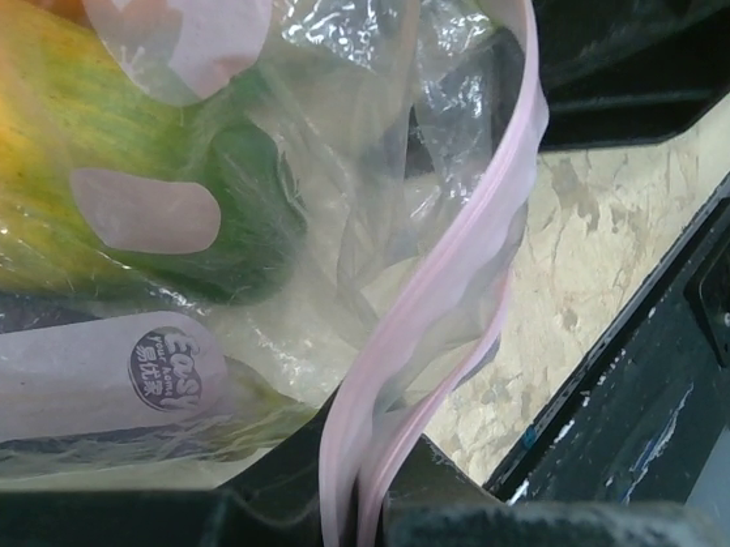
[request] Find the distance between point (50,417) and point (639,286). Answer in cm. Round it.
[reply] ~33 centimeters
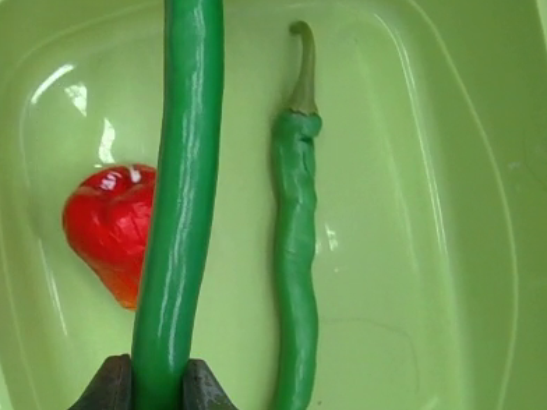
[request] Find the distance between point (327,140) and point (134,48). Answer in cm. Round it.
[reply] ~12 centimeters
